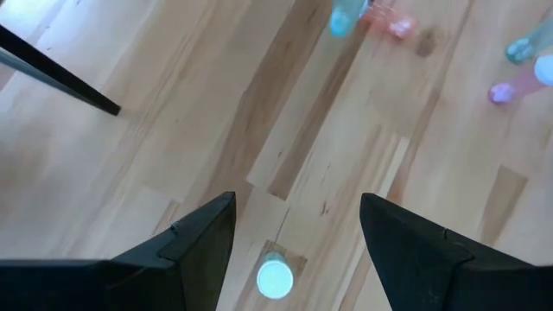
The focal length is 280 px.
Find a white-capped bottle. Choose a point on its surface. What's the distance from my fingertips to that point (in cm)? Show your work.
Where the fingertips would meet: at (304, 207), depth ≈ 11.0 cm
White-capped bottle: at (276, 278), depth ≈ 20.5 cm
Ahead = object depth - fingertip depth = 20.5 - 11.0 = 9.5 cm
Right of the fingertips ≈ -1.2 cm
Down from the fingertips ≈ 6.9 cm
Total distance = √(ahead² + right² + down²) = √(9.5² + (-1.2)² + 6.9²) = 11.8 cm
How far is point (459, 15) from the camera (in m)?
0.311
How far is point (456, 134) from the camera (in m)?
0.289
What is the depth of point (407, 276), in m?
0.076
